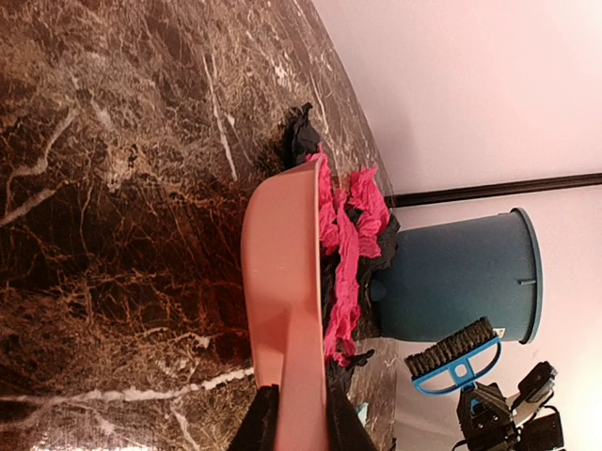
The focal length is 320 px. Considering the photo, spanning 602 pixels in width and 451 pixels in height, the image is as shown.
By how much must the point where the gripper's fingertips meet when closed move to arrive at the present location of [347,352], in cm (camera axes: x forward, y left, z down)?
(26.5, -6.2, 9.5)

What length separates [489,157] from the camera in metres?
0.760

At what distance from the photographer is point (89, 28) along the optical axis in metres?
0.105

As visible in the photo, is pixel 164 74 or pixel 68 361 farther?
pixel 164 74

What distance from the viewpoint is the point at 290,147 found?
282 millimetres

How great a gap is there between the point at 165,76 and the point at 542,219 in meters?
1.038

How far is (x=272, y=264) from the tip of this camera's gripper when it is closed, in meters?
0.054

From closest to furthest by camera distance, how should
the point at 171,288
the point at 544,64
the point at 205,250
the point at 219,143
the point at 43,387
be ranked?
the point at 43,387 < the point at 171,288 < the point at 205,250 < the point at 219,143 < the point at 544,64

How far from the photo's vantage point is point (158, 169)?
14.4 centimetres

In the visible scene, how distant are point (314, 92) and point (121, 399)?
0.359 meters

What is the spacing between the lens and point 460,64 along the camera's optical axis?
0.516 metres

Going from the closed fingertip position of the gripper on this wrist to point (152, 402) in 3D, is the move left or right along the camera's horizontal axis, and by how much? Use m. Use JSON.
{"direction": "left", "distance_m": 0.066}

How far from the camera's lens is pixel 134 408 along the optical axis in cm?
11.2

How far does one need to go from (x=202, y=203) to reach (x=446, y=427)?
2.889 ft

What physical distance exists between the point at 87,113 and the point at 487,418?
18.60 inches

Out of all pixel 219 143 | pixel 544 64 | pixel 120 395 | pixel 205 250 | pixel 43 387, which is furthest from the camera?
pixel 544 64

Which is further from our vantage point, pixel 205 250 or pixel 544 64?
pixel 544 64

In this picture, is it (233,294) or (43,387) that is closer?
(43,387)

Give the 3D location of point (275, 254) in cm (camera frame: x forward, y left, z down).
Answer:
(12.7, 0.7, 1.1)

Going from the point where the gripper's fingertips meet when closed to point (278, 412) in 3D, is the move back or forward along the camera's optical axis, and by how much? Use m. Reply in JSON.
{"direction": "back", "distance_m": 0.019}

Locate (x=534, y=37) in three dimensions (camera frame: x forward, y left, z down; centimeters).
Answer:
(41.0, -45.1, -35.4)

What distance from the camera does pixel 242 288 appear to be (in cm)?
19.8

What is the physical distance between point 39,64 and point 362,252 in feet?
1.276

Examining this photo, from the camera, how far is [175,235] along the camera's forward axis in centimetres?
15.2

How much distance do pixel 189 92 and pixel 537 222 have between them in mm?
1008

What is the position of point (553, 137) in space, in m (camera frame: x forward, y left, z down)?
(0.635, -0.687, -0.234)

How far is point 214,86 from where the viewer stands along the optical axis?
19.0 centimetres
